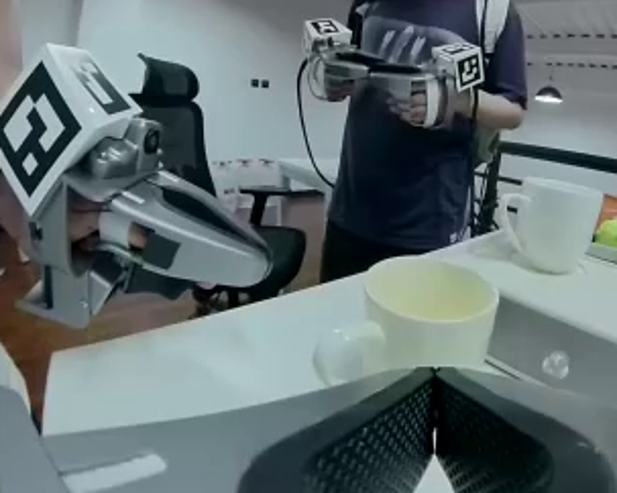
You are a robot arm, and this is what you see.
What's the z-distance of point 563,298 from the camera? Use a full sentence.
Point 563,298 has a depth from the camera of 17.5 cm.

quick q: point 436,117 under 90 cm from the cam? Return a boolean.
True

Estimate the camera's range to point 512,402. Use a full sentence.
Relative to the camera, point 512,402 sits at a depth of 6.6 cm.

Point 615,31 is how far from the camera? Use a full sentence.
The depth at point 615,31 is 216.1 cm.

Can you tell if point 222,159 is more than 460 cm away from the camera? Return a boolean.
False

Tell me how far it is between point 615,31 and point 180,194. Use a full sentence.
Measured in 3D, the distance from point 615,31 to point 180,194 is 535.6 cm.

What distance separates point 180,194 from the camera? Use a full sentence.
From the lens, point 180,194 is about 23.6 cm away.

